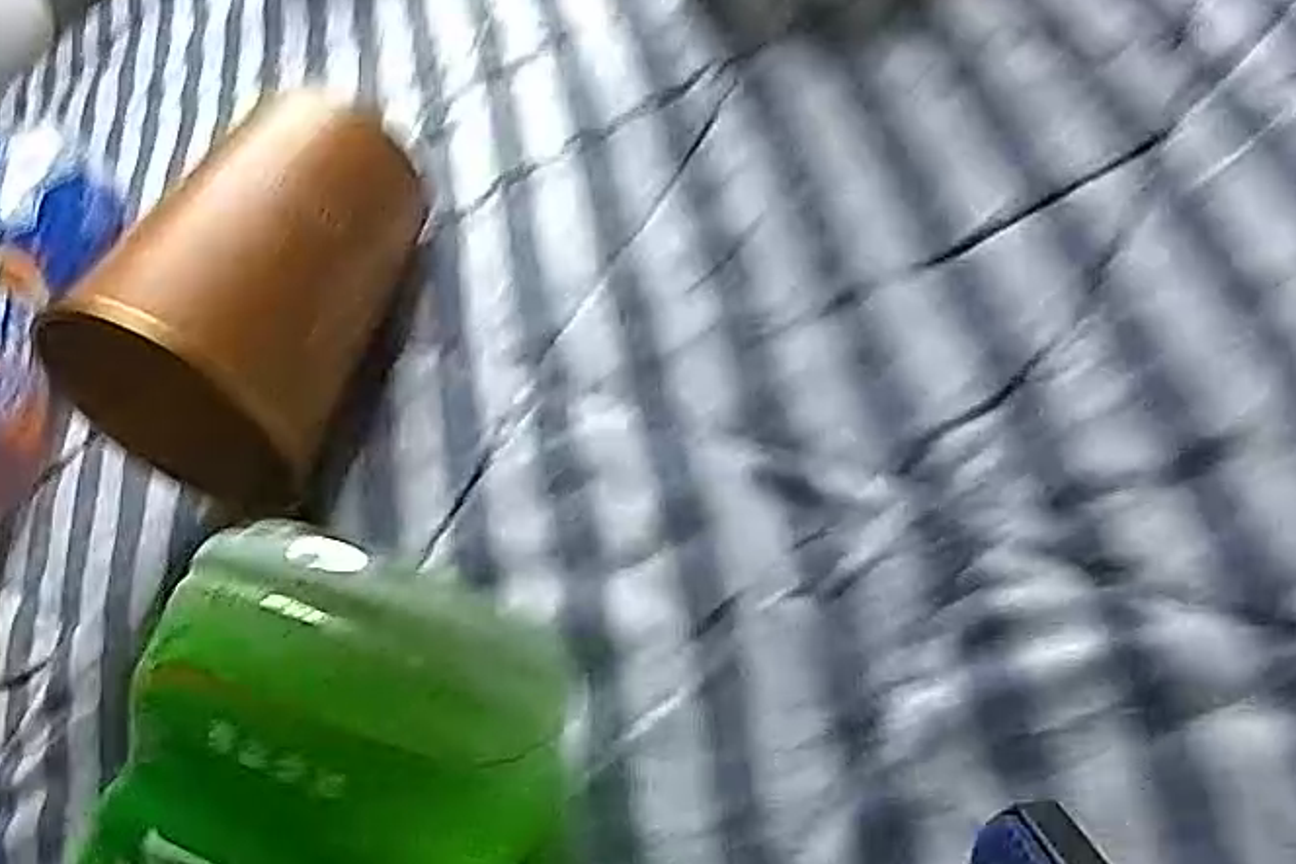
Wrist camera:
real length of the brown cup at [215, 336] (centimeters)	9.9
